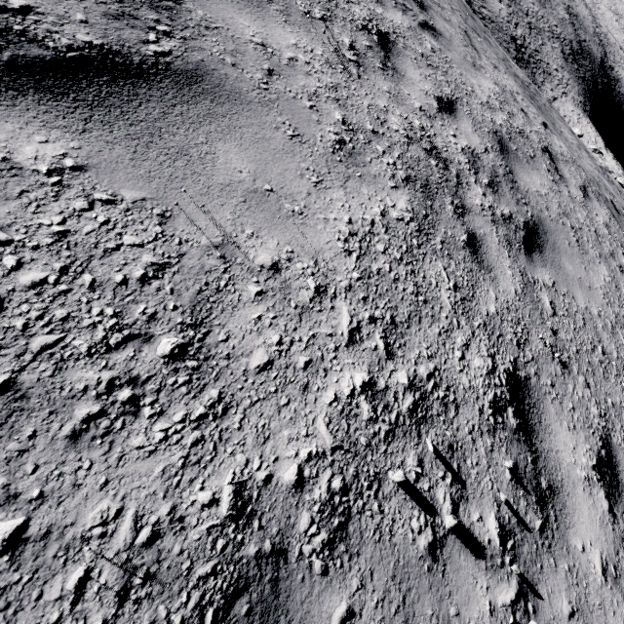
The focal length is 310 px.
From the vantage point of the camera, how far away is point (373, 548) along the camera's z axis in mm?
1259

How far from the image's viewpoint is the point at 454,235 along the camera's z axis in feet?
8.70

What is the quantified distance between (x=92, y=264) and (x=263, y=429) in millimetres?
893

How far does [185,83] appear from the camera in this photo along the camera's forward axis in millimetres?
1751

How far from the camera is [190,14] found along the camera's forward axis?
6.60 feet

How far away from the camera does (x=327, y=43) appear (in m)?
2.86

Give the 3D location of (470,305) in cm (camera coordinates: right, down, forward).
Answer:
(119, -5, 234)

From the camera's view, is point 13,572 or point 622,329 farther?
point 622,329

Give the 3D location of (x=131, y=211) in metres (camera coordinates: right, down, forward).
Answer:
(-0.76, -0.42, 1.31)

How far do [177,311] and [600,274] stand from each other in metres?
5.51

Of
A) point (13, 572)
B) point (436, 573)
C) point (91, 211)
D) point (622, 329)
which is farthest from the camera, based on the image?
point (622, 329)

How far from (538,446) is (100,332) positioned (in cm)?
258

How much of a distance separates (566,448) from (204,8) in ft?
13.0

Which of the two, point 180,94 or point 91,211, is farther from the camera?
point 180,94

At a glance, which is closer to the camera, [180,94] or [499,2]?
[180,94]

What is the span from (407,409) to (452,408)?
37cm

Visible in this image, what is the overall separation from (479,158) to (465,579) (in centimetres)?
404

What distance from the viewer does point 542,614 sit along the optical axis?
60.9 inches

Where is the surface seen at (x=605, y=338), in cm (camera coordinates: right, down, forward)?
(326, 30, 346)

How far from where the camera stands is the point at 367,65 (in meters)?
3.12

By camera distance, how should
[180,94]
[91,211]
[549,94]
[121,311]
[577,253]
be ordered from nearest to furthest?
[121,311] < [91,211] < [180,94] < [577,253] < [549,94]

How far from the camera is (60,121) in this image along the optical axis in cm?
130

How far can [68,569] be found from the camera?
832mm
